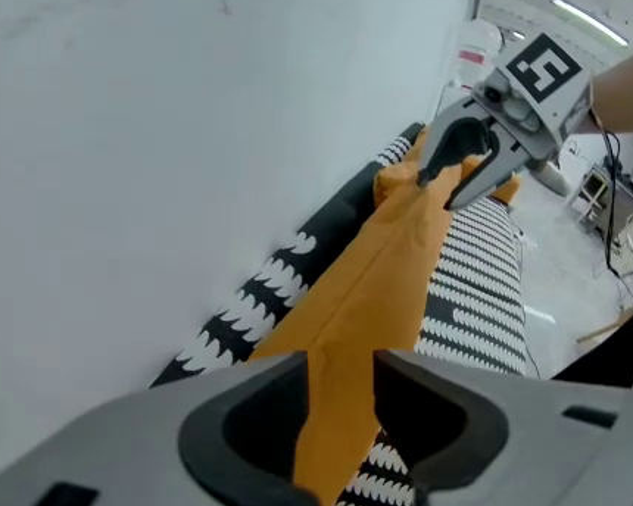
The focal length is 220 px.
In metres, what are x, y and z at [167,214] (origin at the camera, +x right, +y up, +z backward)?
(-0.128, 0.032, -0.172)

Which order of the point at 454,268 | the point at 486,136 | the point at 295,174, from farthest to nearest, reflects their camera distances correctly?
1. the point at 454,268
2. the point at 295,174
3. the point at 486,136

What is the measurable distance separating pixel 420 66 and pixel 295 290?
94.1 centimetres

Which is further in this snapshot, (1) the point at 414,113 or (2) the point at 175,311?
(1) the point at 414,113

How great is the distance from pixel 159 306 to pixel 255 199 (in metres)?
0.159

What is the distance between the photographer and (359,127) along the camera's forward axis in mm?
439

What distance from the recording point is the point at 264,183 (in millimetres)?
268

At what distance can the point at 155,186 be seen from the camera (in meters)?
0.152

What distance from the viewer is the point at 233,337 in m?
0.250

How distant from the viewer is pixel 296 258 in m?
0.333

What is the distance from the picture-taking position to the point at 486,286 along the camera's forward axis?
643mm

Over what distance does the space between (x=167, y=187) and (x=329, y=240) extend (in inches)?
10.01

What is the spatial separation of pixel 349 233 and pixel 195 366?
310 millimetres

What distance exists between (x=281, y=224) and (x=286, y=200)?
0.036 m

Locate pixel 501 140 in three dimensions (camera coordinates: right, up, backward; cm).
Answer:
(18.2, 11.4, -16.3)

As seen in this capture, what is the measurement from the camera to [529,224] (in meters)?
1.592

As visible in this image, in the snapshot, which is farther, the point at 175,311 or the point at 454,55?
the point at 454,55

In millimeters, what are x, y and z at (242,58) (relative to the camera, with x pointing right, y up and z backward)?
(-71, 173, -156)

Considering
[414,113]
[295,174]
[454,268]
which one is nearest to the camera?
[295,174]

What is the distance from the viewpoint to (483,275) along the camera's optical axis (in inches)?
26.60

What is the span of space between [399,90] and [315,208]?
51.0 centimetres

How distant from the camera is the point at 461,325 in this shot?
54.2 centimetres

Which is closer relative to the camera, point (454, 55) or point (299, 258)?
point (299, 258)
